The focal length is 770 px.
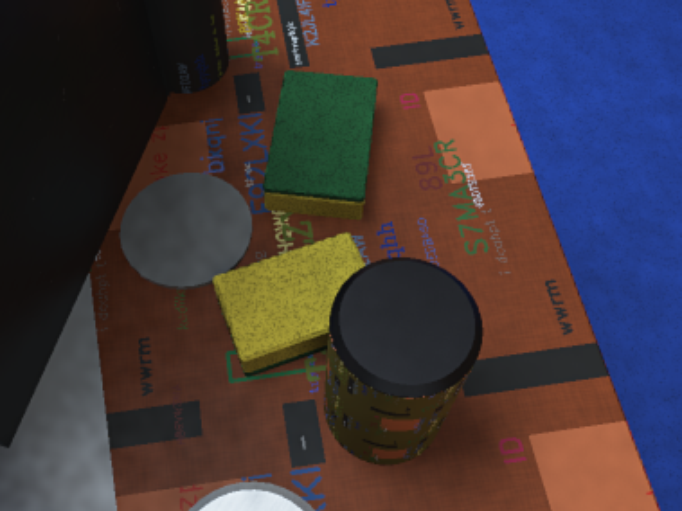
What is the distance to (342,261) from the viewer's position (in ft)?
1.491

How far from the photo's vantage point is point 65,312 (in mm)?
453

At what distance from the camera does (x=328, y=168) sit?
0.487 m

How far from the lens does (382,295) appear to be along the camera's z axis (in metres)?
0.341

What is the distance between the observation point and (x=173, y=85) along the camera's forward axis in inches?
20.96

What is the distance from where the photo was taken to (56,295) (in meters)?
0.435

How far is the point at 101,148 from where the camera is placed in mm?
450

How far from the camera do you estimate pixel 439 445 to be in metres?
0.434
